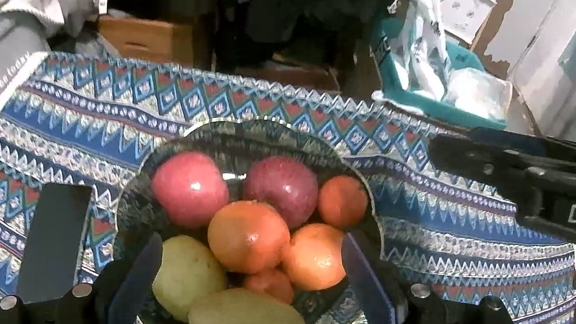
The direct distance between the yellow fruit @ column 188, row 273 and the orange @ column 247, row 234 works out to 2 inches.
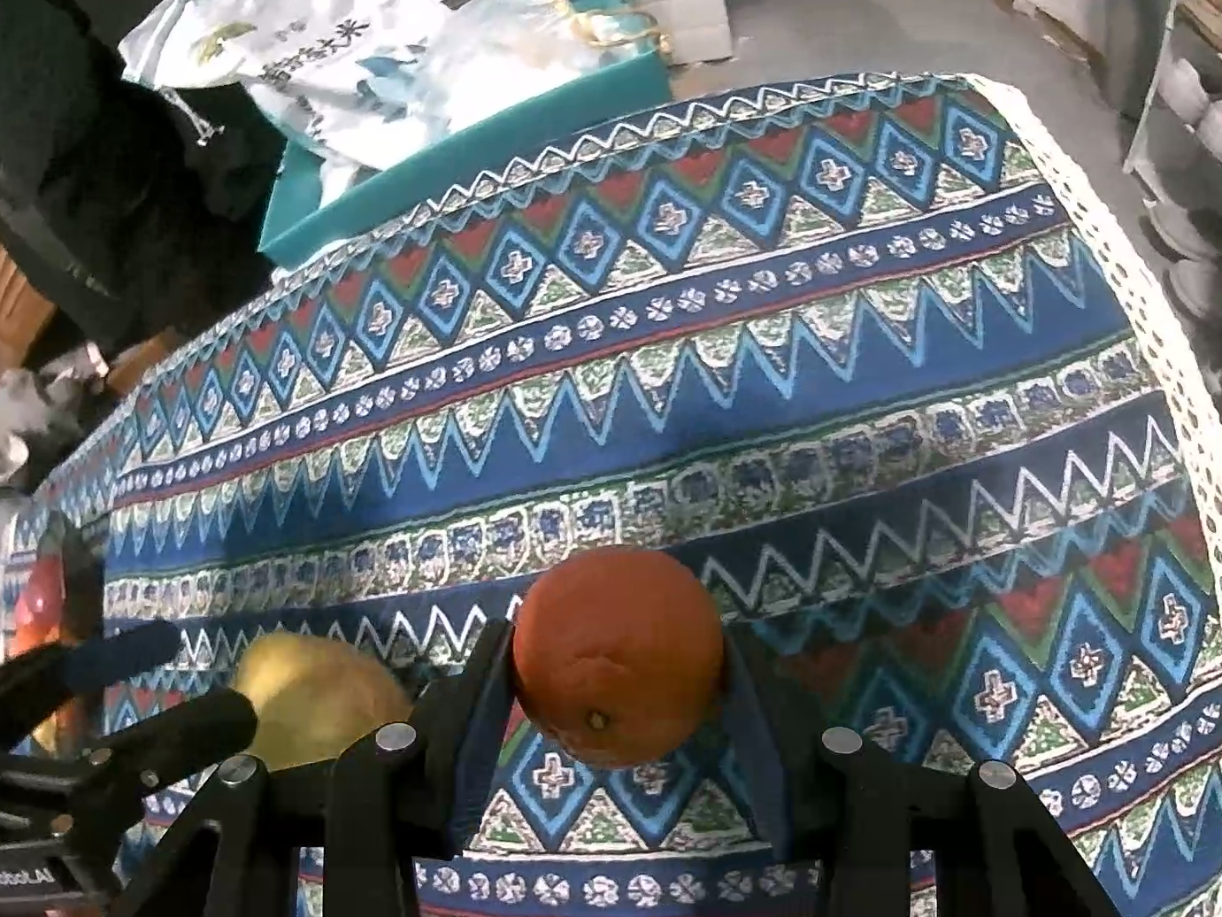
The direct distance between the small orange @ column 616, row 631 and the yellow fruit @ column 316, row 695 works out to 4 inches.
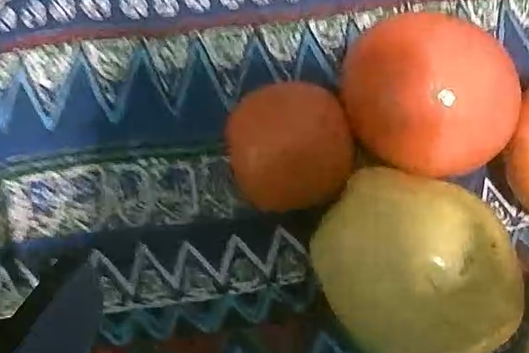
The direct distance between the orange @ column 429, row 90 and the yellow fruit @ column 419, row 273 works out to 2 inches.
